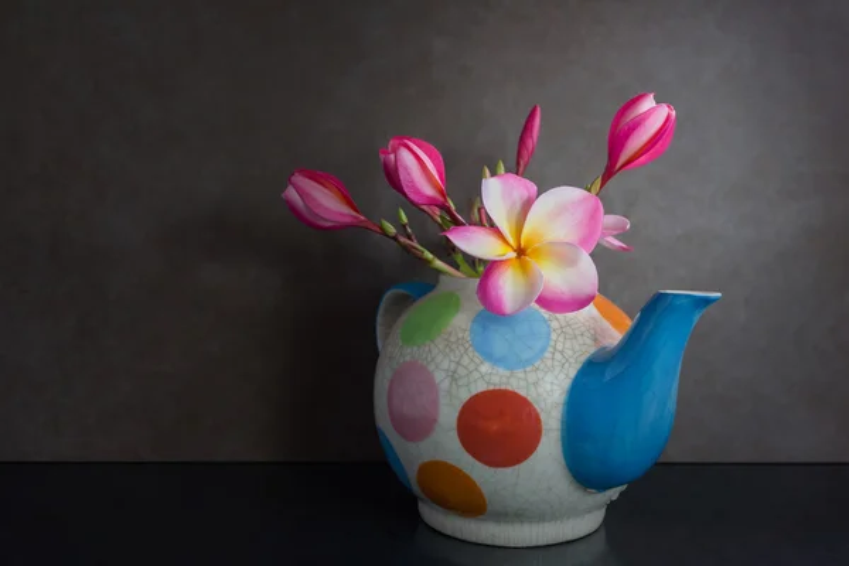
1. What's the camera depth reading for the teapot base?
About 62.5cm.
2. What's the depth to the plumeria flower located at column 534, row 246?
About 59.2cm.
3. the polka dot teapot broader than 30cm
Answer yes or no.
No.
4. Any idea how far the plumeria flower located at column 534, row 246 is from the teapot base located at column 510, row 528?
About 14.4cm.
5. Width of the plumeria flower located at column 534, row 246 please.
About 7.2cm.
